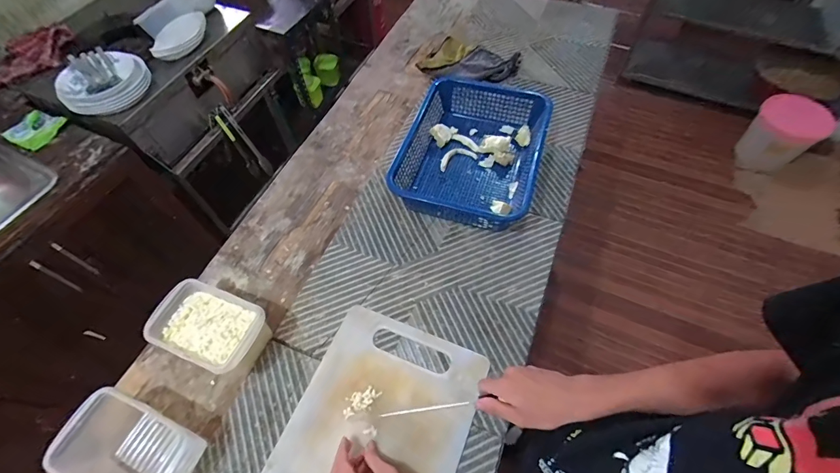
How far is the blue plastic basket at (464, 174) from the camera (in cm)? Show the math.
Opposite edges: (402, 141), (538, 173)
Physical span ~ 28.3 cm
Apparent span = sqrt((538 - 402)**2 + (173 - 141)**2) = 140 px
Focal length ~ 390 px
Depth = focal length * physical span / apparent span = 390 * 28.3 / 140 = 78.8 cm
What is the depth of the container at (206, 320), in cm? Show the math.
Opposite edges: (162, 299), (264, 346)
Physical span ~ 17.7 cm
Apparent span = sqrt((264 - 162)**2 + (346 - 299)**2) = 112 px
Depth = focal length * physical span / apparent span = 390 * 17.7 / 112 = 61.6 cm
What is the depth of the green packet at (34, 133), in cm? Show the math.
Opposite edges: (1, 134), (67, 119)
Physical span ~ 18.5 cm
Apparent span = sqrt((67 - 1)**2 + (134 - 119)**2) = 68 px
Depth = focal length * physical span / apparent span = 390 * 18.5 / 68 = 106.1 cm
